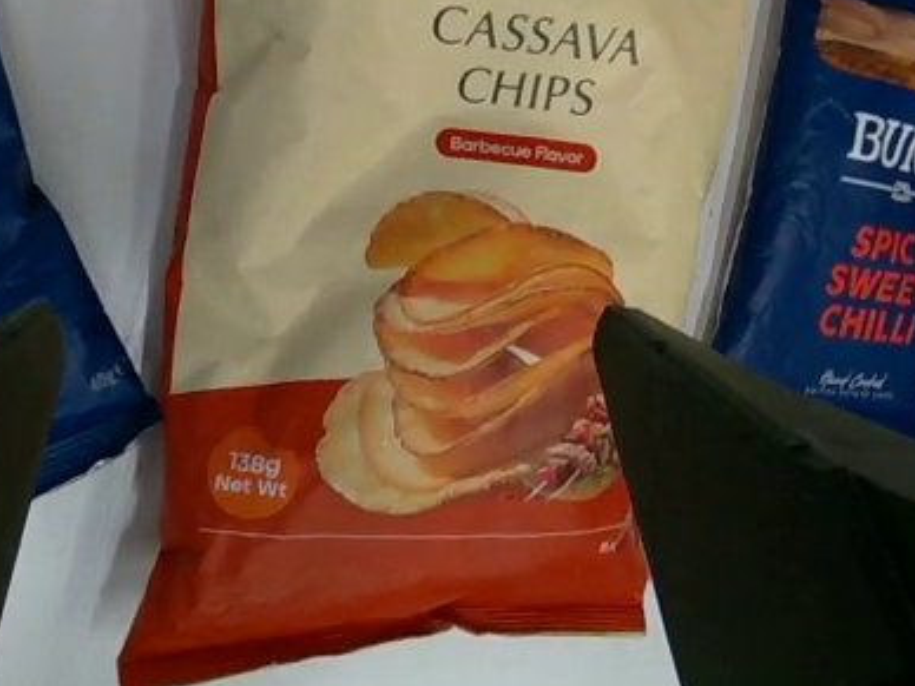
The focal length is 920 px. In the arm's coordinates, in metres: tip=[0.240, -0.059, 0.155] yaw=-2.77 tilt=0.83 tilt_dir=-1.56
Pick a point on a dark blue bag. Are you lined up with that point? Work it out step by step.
Dark blue bag: pixel (899, 74)
Where the gripper would land if lowered straight down: (178, 234)
Error right in the picture ≈ 0.277 m
Error up in the picture ≈ 0.054 m
Picture right, in the arm's axes = (cos(yaw), sin(yaw)) = (cos(-2.77), sin(-2.77)) = (-0.932, -0.363)
Picture up, in the arm's axes = (-sin(yaw), cos(yaw)) = (0.363, -0.932)
Move = error right · picture right + error up · picture up = 0.277 · (-0.932, -0.363) + 0.054 · (0.363, -0.932) = (-0.239, -0.151) m
New position = tip + move = (0.240, -0.059) + (-0.239, -0.151) = (0.001, -0.210) m
Distance to move = √((-0.239)² + (-0.151)²) = 0.283 m
Lined up (within 0.02 m)? 0.283 ≥ 0.02, so no
